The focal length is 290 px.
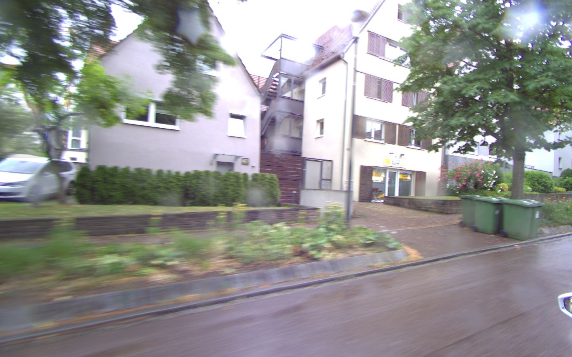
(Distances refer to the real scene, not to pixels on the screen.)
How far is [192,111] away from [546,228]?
1128 centimetres

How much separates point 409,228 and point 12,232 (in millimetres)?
9750

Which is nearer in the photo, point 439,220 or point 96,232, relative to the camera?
point 96,232

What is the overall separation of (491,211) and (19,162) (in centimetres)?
1773

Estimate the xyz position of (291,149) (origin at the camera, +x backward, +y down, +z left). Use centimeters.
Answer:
(-2216, -227, -28)

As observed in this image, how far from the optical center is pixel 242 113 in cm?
1445

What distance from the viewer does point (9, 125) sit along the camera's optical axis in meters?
25.8

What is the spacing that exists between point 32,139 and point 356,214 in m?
33.6

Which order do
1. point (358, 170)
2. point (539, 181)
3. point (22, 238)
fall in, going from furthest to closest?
point (539, 181), point (358, 170), point (22, 238)

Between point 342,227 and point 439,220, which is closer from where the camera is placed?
point 342,227

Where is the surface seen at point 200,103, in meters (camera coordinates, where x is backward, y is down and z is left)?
(-6.46, -1.64, 1.94)

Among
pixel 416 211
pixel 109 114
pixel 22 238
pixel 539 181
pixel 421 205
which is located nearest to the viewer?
pixel 22 238

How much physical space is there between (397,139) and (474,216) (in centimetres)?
1139

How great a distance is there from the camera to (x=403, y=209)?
13.8 meters

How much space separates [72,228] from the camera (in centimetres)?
417

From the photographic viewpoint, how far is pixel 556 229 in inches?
380

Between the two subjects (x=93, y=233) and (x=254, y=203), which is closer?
(x=93, y=233)

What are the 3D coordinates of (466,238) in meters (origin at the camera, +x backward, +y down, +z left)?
(-7.75, 1.47, -4.71)

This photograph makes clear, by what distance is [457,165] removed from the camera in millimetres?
18524

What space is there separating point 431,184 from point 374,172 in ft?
17.8

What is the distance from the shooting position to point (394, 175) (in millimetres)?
19915

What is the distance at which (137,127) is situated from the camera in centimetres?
1238

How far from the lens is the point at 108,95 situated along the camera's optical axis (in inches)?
354
